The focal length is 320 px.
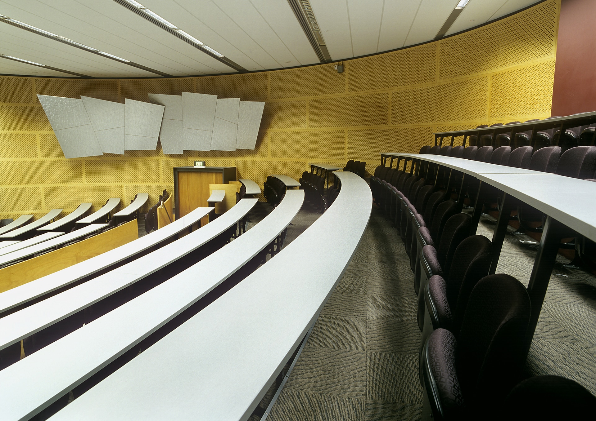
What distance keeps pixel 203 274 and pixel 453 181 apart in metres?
1.86

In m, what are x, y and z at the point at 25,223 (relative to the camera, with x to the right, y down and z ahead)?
(-5.15, 0.24, 6.03)

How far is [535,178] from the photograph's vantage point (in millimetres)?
912

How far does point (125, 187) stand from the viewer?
667 cm

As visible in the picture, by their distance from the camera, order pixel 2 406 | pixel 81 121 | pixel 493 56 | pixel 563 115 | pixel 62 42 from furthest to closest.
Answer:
pixel 81 121
pixel 62 42
pixel 493 56
pixel 563 115
pixel 2 406

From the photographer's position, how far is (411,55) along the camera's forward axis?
15.0 ft

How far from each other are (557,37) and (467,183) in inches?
107

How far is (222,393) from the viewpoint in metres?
0.42

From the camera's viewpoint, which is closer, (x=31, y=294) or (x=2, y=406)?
(x=2, y=406)

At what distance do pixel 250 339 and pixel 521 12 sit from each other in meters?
4.40

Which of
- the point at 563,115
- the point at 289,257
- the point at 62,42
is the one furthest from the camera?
the point at 62,42

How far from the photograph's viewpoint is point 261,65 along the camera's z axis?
555 cm

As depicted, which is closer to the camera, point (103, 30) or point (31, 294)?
point (31, 294)

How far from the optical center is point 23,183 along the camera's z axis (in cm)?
636

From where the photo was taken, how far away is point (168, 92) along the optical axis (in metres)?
6.48

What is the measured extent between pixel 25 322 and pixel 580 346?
5.04ft

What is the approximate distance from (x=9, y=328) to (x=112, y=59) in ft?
18.6

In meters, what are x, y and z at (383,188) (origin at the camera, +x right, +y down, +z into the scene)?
(0.81, -0.21, 3.03)

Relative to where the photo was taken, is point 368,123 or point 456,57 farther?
point 368,123

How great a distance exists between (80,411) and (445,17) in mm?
4387

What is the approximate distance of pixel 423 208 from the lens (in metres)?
1.77

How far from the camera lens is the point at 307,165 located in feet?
19.2

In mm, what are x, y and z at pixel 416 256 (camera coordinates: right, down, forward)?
(539, 208, 1452)
